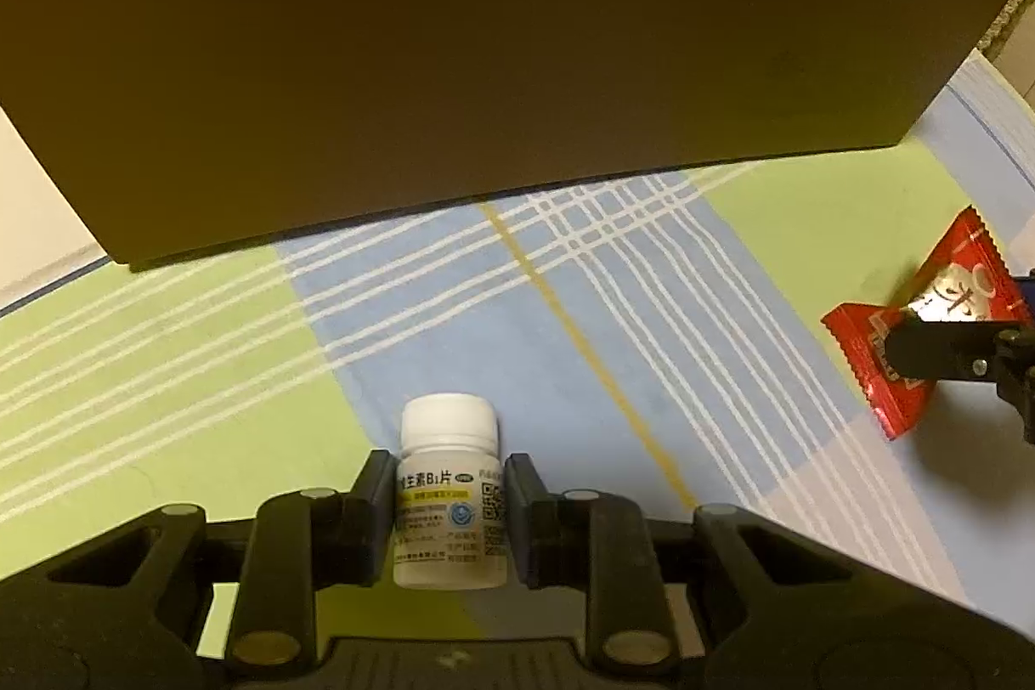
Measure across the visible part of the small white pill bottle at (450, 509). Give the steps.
Physical size ≈ 4.7 cm
Endpoints: (450, 393), (450, 589)
Size in the image = 589 - 393 = 196 px
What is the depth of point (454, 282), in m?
0.202
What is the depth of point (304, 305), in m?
0.196
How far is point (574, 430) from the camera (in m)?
0.181
